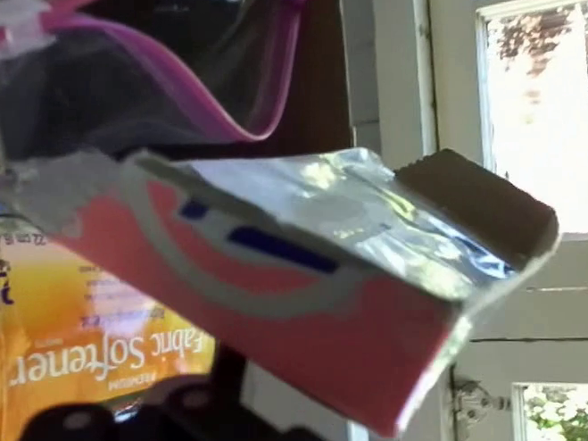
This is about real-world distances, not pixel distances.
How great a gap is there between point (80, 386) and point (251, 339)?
0.190 meters

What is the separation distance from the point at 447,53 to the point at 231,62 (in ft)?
1.451

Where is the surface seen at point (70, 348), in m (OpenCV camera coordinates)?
(-0.092, 0.053, 0.272)

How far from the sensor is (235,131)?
22.5 centimetres

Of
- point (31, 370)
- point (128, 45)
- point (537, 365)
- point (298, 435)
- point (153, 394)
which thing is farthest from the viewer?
point (537, 365)

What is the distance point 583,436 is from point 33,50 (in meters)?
0.691

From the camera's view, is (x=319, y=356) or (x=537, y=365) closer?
(x=319, y=356)

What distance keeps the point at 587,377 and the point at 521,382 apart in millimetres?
64

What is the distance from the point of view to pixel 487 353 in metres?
0.665

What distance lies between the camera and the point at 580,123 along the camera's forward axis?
68.7 cm

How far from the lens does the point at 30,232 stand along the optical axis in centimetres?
25.8

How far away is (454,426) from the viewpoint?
0.674 metres

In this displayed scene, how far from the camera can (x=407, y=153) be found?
0.682 meters

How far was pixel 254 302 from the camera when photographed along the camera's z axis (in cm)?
11.1

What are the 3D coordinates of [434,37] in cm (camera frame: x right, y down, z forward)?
(14.9, -19.3, 70.2)

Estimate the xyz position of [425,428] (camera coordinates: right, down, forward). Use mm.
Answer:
(135, 214, 661)

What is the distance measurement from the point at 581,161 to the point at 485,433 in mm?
303

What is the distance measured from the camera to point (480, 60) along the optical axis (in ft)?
2.259

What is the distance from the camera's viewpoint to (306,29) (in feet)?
1.112

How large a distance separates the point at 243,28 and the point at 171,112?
10.5 cm

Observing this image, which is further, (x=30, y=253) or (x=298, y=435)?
(x=30, y=253)

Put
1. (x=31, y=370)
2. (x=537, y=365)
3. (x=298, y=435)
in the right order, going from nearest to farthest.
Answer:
(x=298, y=435) < (x=31, y=370) < (x=537, y=365)
